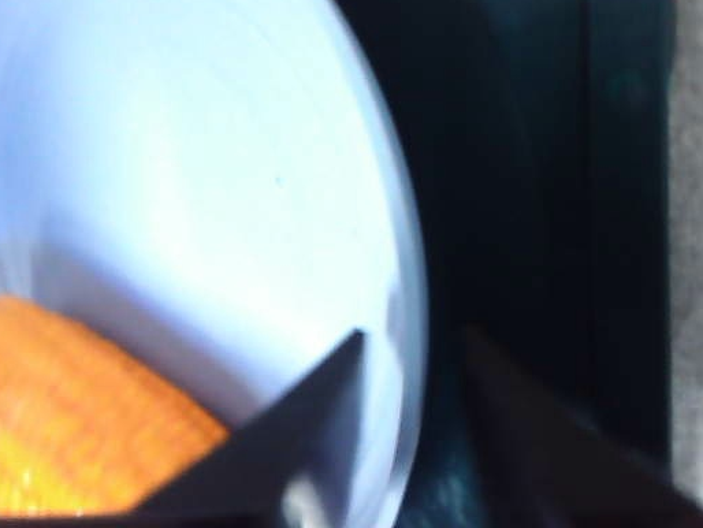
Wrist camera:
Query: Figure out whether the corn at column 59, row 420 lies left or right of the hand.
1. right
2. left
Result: 2
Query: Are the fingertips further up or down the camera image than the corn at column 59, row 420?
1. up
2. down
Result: 1
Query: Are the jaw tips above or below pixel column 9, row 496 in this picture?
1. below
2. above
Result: 2
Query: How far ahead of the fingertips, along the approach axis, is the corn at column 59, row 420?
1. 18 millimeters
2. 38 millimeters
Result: 1
